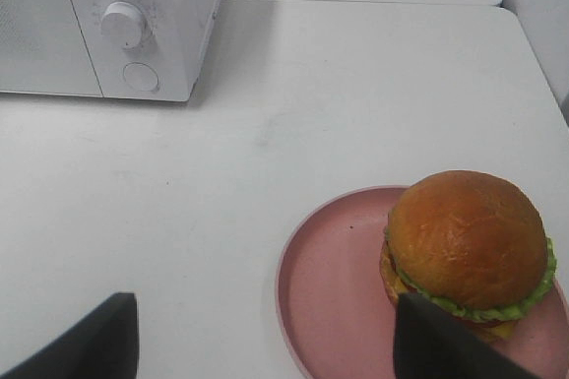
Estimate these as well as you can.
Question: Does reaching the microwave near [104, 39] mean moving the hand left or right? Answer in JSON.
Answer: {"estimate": "left"}

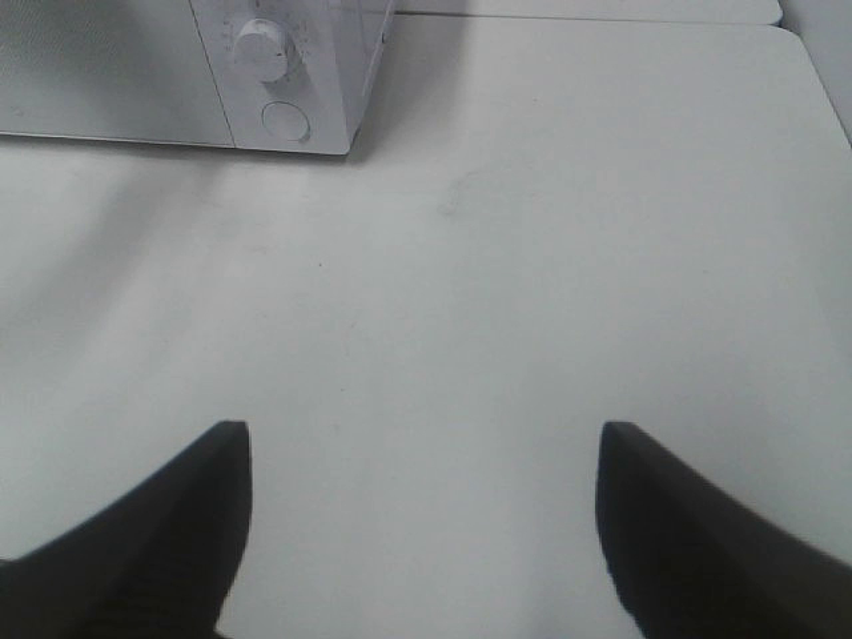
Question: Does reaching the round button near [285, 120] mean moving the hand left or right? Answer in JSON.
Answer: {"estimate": "left"}

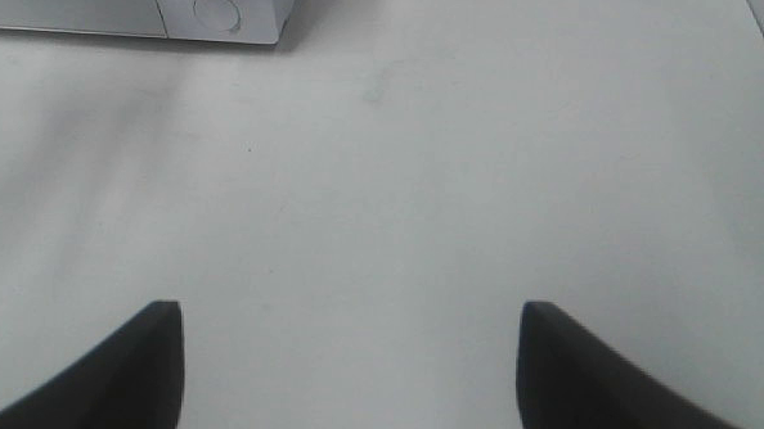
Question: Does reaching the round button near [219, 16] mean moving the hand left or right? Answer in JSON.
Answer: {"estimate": "left"}

